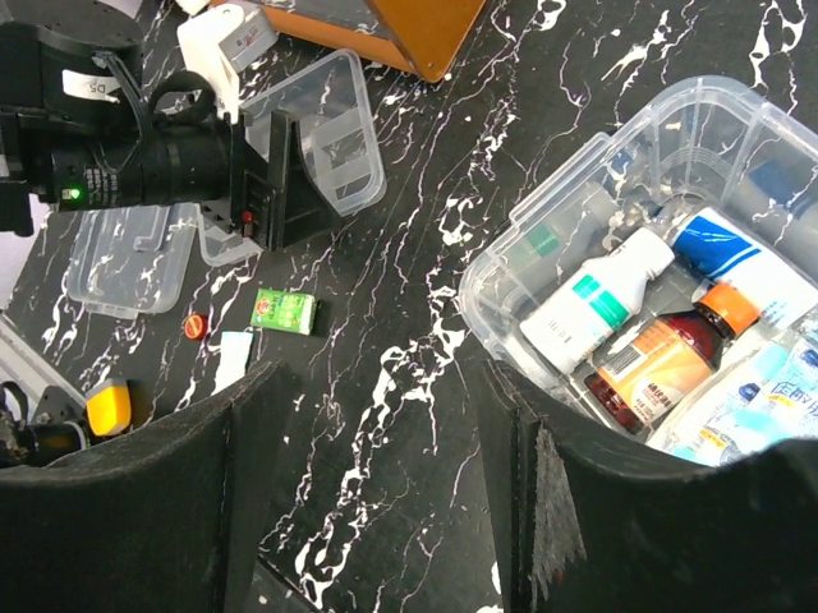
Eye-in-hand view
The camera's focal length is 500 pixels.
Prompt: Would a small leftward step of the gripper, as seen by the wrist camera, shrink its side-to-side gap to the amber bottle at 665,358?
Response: no

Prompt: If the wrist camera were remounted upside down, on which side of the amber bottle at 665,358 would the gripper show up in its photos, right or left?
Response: right

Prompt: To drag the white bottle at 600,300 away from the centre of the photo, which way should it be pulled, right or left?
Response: right

